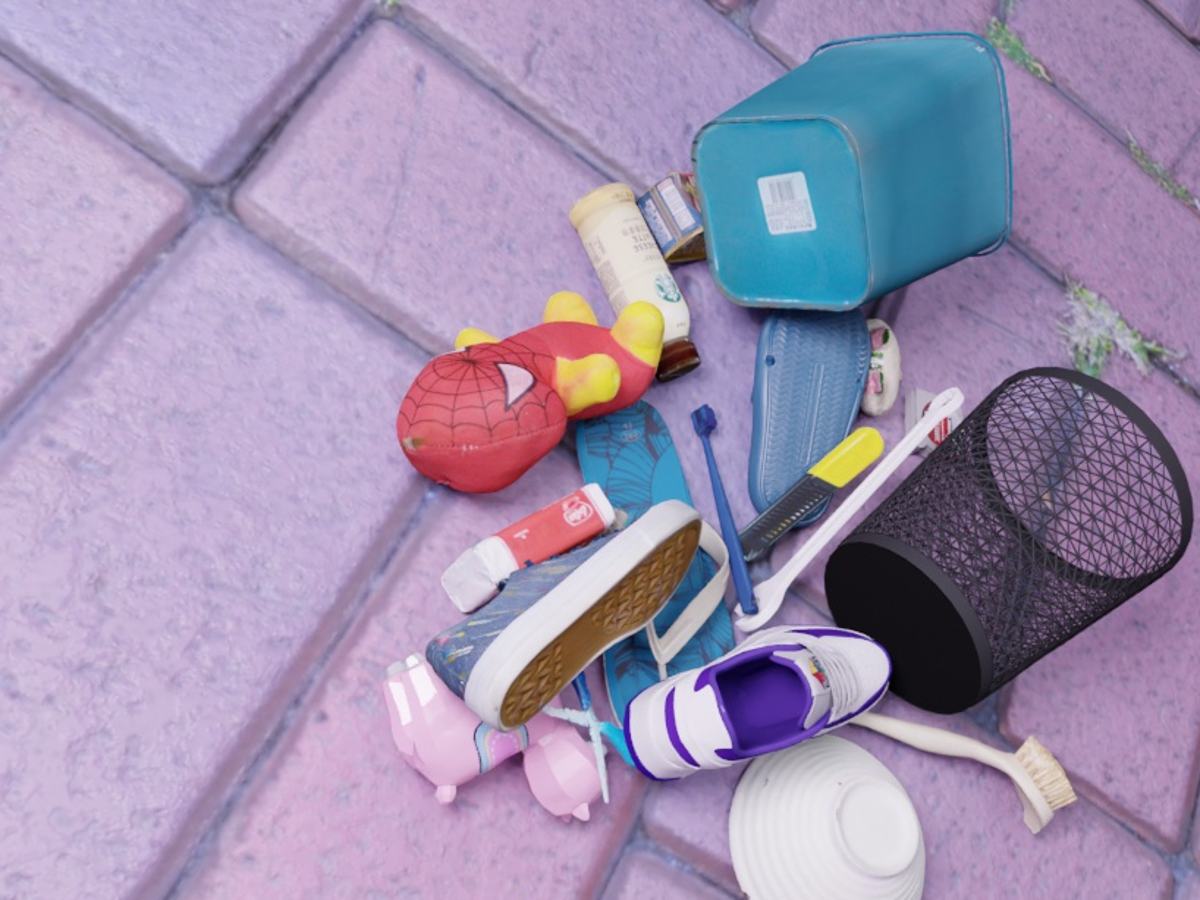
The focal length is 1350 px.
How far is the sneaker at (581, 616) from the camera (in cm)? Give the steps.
Opposite edges: (460, 699), (693, 507)
Actual size parallel to the image plane ≈ 20.2 cm
Apparent size = √((693 - 460)² + (699 - 507)²) = 302 px
Distance from the camera = focal length × actual size / apparent size = 1350 × 20.2 / 302 = 90.3 cm
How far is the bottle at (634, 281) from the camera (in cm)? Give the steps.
Opposite edges: (592, 190), (681, 376)
Actual size parallel to the image plane ≈ 16.9 cm
Apparent size = √((681 - 592)² + (376 - 190)²) = 206 px
Distance from the camera = focal length × actual size / apparent size = 1350 × 16.9 / 206 = 110.8 cm
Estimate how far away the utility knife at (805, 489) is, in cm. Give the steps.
Opposite edges: (742, 554), (879, 431)
Actual size parallel to the image plane ≈ 15.0 cm
Apparent size = √((879 - 742)² + (554 - 431)²) = 184 px
Distance from the camera = focal length × actual size / apparent size = 1350 × 15.0 / 184 = 110.1 cm
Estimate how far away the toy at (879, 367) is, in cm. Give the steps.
Opposite edges: (883, 320), (876, 417)
Actual size parallel to the image plane ≈ 8.7 cm
Apparent size = √((883 - 876)² + (417 - 320)²) = 97 px
Distance from the camera = focal length × actual size / apparent size = 1350 × 8.7 / 97 = 121.1 cm
